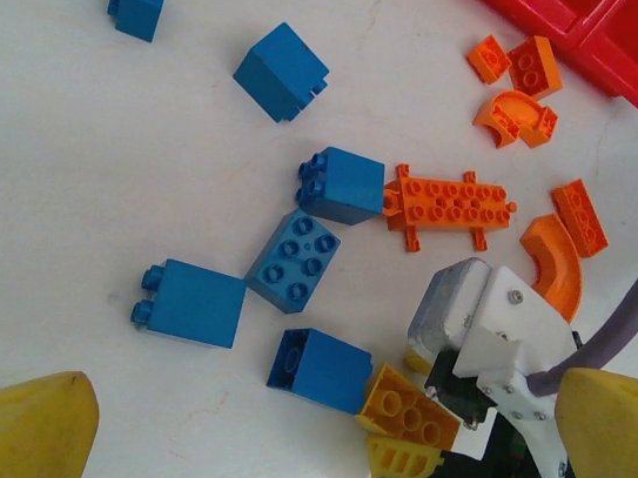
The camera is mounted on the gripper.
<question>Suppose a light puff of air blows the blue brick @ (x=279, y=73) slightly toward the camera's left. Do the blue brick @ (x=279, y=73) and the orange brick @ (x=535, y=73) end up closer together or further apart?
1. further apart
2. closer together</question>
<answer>1.</answer>
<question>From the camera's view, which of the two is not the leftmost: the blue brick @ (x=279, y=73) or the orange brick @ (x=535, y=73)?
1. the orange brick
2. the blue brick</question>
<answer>1.</answer>
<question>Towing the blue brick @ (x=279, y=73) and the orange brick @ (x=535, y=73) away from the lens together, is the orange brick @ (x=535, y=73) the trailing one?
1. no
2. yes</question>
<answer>1.</answer>
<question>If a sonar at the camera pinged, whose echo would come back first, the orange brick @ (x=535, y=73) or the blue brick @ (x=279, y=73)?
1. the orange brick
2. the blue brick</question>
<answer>2.</answer>
